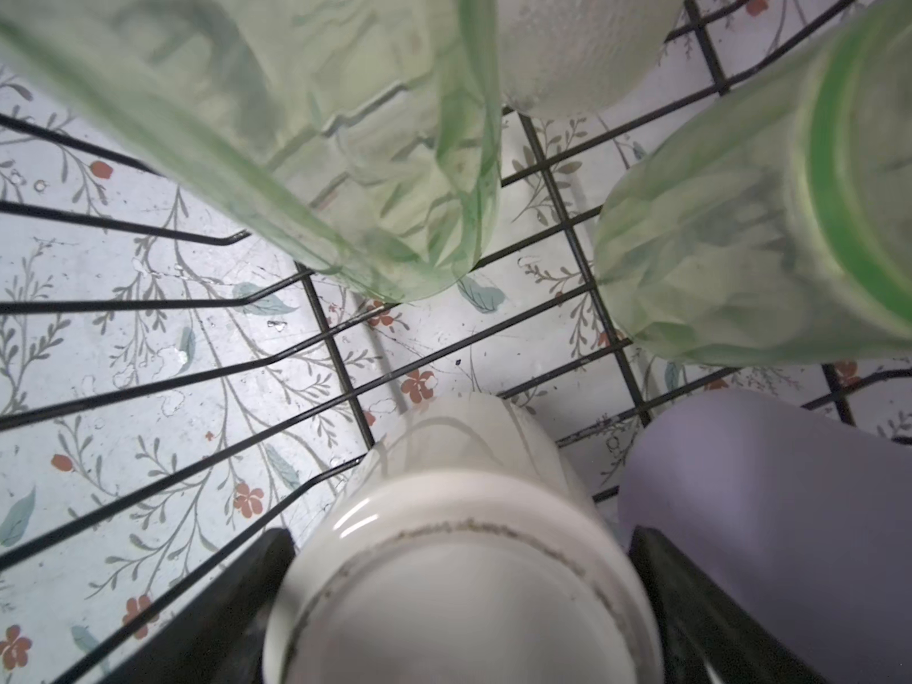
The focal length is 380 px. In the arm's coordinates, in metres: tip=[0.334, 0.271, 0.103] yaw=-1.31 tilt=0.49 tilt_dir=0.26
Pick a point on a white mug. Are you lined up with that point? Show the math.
White mug: at (434, 587)
Spot straight below the gripper: (459, 550)
Offset right in the picture: about -0.005 m
Offset up in the picture: about 0.009 m, after correcting for the viewing angle (in raw pixels, the point is below the landing spot)
Picture right, in the arm's axes = (cos(yaw), sin(yaw)) = (cos(-1.31), sin(-1.31)) = (0.258, -0.966)
Picture up, in the arm's axes = (-sin(yaw), cos(yaw)) = (0.966, 0.258)
Move = offset right * picture right + offset up * picture up = -0.005 * (0.258, -0.966) + 0.009 * (0.966, 0.258) = (0.007, 0.007) m
Goal = tip + move = (0.334, 0.271) + (0.007, 0.007) = (0.341, 0.278) m
Distance to move = sqrt(0.007^2 + 0.007^2) = 0.010 m
Lined up (within 0.02 m)? 0.010 < 0.02, so yes
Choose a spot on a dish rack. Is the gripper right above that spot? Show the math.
Dish rack: at (191, 649)
Spot straight below the gripper: (459, 550)
Offset right in the picture: about -0.043 m
Offset up in the picture: about 0.003 m
Picture right, in the arm's axes = (cos(yaw), sin(yaw)) = (cos(-1.31), sin(-1.31)) = (0.258, -0.966)
Picture up, in the arm's axes = (-sin(yaw), cos(yaw)) = (0.966, 0.258)
Move = offset right * picture right + offset up * picture up = -0.043 * (0.258, -0.966) + 0.003 * (0.966, 0.258) = (-0.008, 0.042) m
Goal = tip + move = (0.334, 0.271) + (-0.008, 0.042) = (0.326, 0.313) m
Distance to move = sqrt((-0.008)^2 + 0.042^2) = 0.043 m
Lined up (within 0.02 m)? 0.043 >= 0.02, so no
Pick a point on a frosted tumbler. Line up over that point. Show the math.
Frosted tumbler: at (806, 233)
Spot straight below the gripper: (459, 550)
Offset right in the picture: about 0.066 m
Offset up in the picture: about 0.067 m
Picture right, in the arm's axes = (cos(yaw), sin(yaw)) = (cos(-1.31), sin(-1.31)) = (0.258, -0.966)
Picture up, in the arm's axes = (-sin(yaw), cos(yaw)) = (0.966, 0.258)
Move = offset right * picture right + offset up * picture up = 0.066 * (0.258, -0.966) + 0.067 * (0.966, 0.258) = (0.082, -0.046) m
Goal = tip + move = (0.334, 0.271) + (0.082, -0.046) = (0.416, 0.225) m
Distance to move = sqrt(0.082^2 + (-0.046)^2) = 0.094 m
Lined up to begin with (within 0.02 m)? 0.094 >= 0.02, so no
